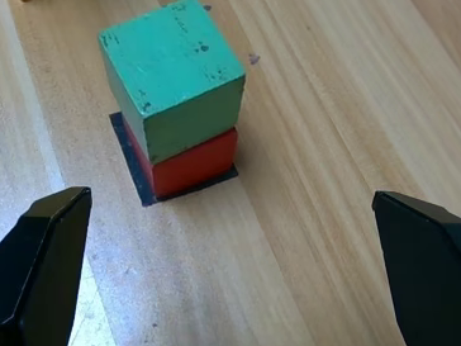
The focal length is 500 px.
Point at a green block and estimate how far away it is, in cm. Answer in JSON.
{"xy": [176, 75], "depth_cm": 17.7}
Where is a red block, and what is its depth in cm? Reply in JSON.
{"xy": [207, 160], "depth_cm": 22.5}
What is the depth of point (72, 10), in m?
0.287
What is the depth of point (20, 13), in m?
0.285
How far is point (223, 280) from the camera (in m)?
0.226
